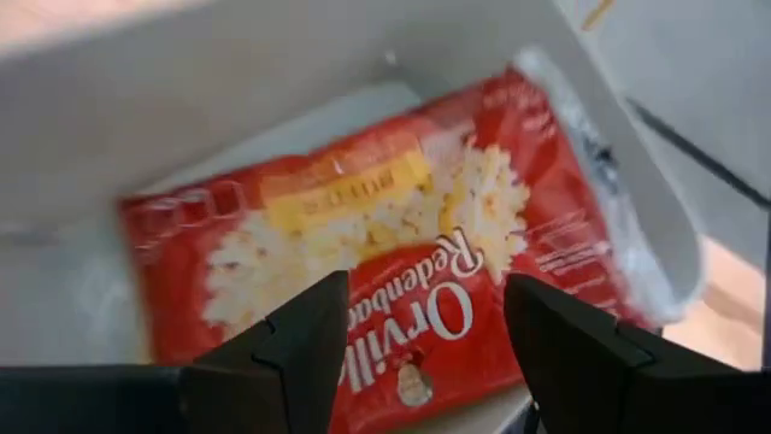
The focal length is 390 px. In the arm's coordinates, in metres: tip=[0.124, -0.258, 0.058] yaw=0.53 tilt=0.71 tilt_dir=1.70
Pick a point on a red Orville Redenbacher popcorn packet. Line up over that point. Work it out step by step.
Red Orville Redenbacher popcorn packet: at (398, 265)
Going straight down, the gripper lands at: (404, 290)
Offset right in the image ≈ -0.002 m
Offset up in the image ≈ 0.008 m
Image right, in the arm's axes = (cos(yaw), sin(yaw)) = (cos(0.53), sin(0.53)) = (0.863, 0.506)
Image up, in the arm's axes = (-sin(yaw), cos(yaw)) = (-0.506, 0.863)
Move = offset right * image right + offset up * image up = -0.002 * (0.863, 0.506) + 0.008 * (-0.506, 0.863) = (-0.006, 0.006) m
Goal = tip + move = (0.124, -0.258) + (-0.006, 0.006) = (0.118, -0.252) m
Distance to move = sqrt((-0.006)^2 + 0.006^2) = 0.008 m
Lined up before the move (within 0.02 m)? 0.008 < 0.02, so yes
